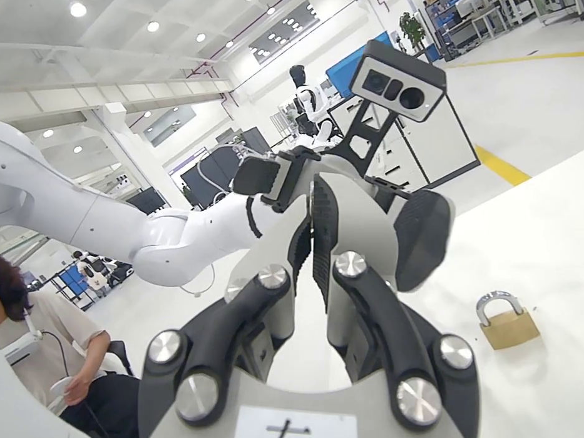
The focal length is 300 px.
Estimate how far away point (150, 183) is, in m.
4.938
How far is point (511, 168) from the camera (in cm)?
180.6
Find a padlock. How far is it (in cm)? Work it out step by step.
Location: (512, 327)
Opposite edges: (483, 330), (524, 309)
Size in the image = √((524 − 483)² + (330 − 309)²) = 46 px
Actual size ≈ 4.0 cm
Distance from the camera = focal length × actual size ÷ size in the image = 300 × 4.0 ÷ 46 = 26.1 cm
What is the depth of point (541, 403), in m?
0.219
